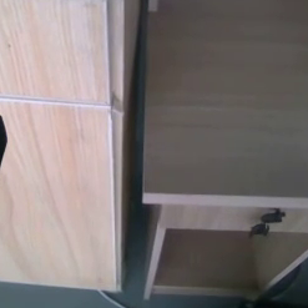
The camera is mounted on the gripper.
Can you see whether pixel [235, 303] or pixel [35, 162] is farther from the camera?
A. pixel [235, 303]
B. pixel [35, 162]
A
Tell me the distance from the viewpoint to pixel [96, 184].
A. 558 millimeters
B. 293 millimeters
A
Which is closest to the camera between pixel [268, 123] and pixel [236, 237]?
A. pixel [236, 237]
B. pixel [268, 123]
B
